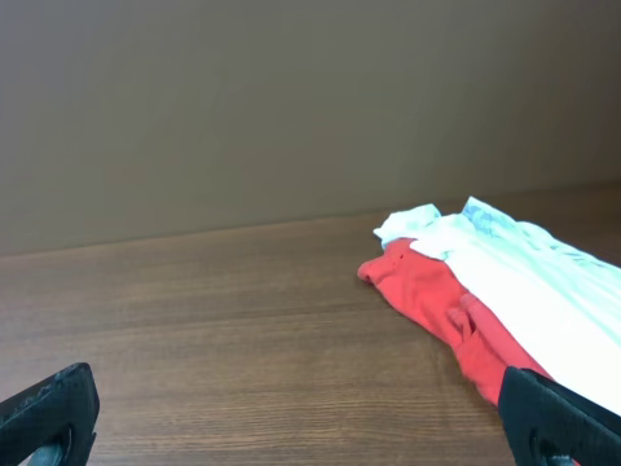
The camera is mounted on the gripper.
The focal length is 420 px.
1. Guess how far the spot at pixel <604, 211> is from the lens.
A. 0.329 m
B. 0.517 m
B. 0.517 m
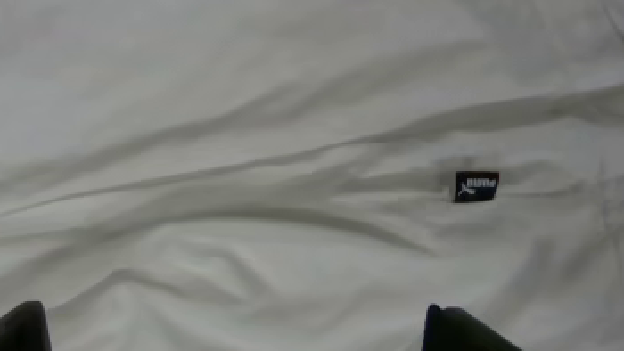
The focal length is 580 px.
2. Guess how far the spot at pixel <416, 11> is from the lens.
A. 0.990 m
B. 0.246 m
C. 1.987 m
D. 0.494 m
B. 0.246 m
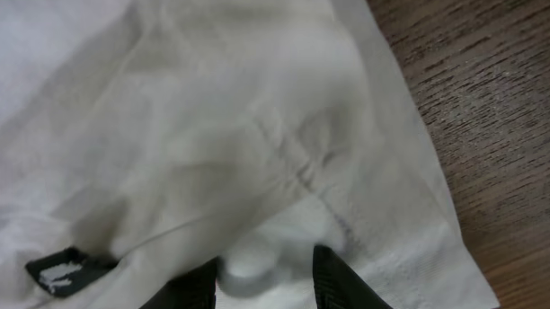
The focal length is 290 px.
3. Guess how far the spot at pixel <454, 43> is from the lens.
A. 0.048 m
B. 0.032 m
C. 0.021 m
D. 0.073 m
D. 0.073 m
